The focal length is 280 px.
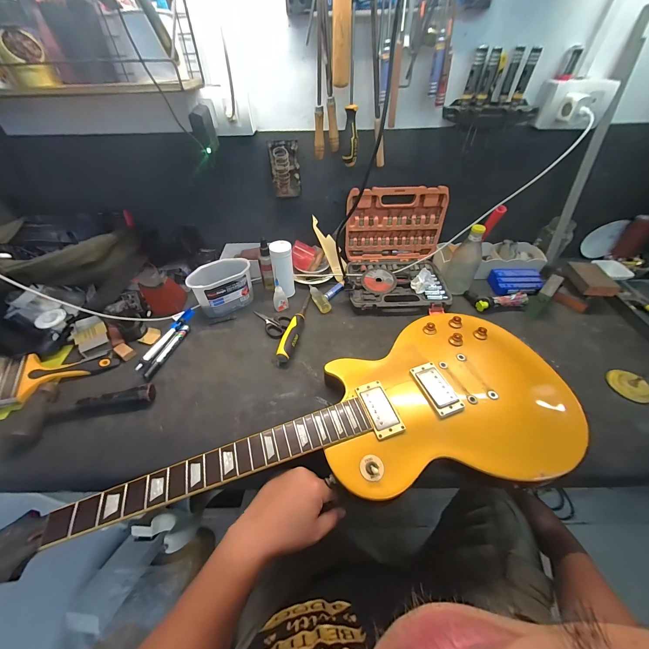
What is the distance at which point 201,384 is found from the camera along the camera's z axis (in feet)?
1.78

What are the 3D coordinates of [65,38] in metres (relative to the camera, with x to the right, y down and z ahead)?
(-0.434, -0.479, 0.465)

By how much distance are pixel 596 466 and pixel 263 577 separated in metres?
0.62

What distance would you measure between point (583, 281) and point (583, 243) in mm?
286

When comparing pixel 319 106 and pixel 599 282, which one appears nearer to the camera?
pixel 319 106

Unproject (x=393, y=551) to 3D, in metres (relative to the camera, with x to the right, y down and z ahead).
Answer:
(0.224, 0.732, 0.893)

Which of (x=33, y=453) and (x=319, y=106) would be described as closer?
(x=33, y=453)

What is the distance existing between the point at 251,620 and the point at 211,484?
0.26 meters

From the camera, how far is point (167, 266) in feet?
2.46

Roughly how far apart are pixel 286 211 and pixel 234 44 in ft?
1.02

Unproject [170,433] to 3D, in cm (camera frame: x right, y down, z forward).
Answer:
(-26.5, 18.7, 47.6)

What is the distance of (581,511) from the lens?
1.02m

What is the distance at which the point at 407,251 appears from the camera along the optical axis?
775 millimetres

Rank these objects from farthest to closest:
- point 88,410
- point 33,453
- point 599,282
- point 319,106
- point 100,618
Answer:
point 100,618 > point 599,282 > point 319,106 > point 88,410 > point 33,453

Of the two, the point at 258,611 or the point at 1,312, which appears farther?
the point at 1,312

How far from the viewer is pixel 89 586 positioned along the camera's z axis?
741 mm

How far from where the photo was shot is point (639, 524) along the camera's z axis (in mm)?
909

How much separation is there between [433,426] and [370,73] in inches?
25.46

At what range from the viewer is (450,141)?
23.81 inches

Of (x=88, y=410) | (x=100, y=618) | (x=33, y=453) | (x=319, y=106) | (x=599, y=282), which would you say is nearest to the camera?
(x=33, y=453)

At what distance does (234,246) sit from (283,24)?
1.512ft

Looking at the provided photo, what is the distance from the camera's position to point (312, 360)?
58.8 cm

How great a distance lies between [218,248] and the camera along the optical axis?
0.78 metres
